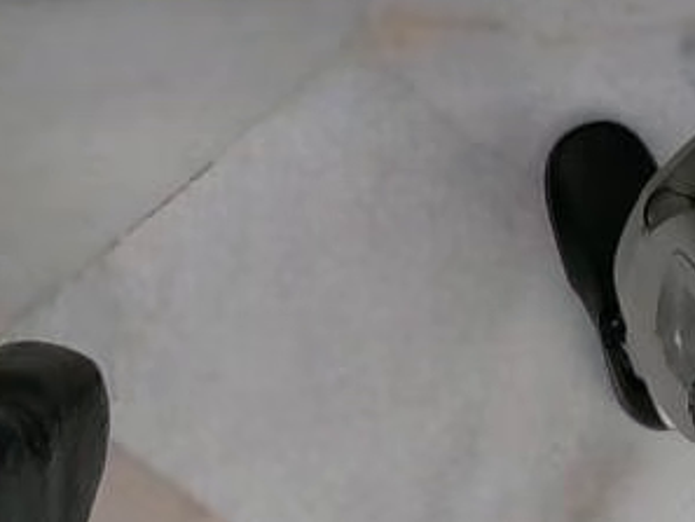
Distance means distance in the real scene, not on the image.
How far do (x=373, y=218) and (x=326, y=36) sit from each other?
116 millimetres

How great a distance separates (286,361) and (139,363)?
0.334 ft

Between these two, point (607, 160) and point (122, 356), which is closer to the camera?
point (607, 160)

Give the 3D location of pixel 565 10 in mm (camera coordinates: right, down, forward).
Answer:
(130, -148, 580)

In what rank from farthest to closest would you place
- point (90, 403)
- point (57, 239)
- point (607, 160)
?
1. point (57, 239)
2. point (607, 160)
3. point (90, 403)

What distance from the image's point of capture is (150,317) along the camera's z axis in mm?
638

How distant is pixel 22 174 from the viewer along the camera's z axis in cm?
63.5

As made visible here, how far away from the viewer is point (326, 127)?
0.61 metres

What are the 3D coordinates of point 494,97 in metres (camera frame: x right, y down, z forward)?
(0.090, -0.099, 0.592)

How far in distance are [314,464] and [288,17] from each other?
289 mm

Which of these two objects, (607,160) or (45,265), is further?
(45,265)

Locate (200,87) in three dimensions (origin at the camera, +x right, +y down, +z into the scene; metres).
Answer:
(-0.093, -0.108, 0.613)

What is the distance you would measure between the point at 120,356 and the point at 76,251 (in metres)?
0.08

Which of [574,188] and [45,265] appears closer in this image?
[574,188]

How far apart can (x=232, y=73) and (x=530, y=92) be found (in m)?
0.18

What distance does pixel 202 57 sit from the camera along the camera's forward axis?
61.1 cm

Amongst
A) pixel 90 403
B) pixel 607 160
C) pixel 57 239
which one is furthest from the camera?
pixel 57 239

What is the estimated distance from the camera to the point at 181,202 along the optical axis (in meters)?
0.62

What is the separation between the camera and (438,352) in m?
0.62

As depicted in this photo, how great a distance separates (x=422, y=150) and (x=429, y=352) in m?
0.13

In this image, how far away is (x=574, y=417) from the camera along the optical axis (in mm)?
608

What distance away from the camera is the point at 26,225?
640mm

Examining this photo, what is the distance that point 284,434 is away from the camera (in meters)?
0.64
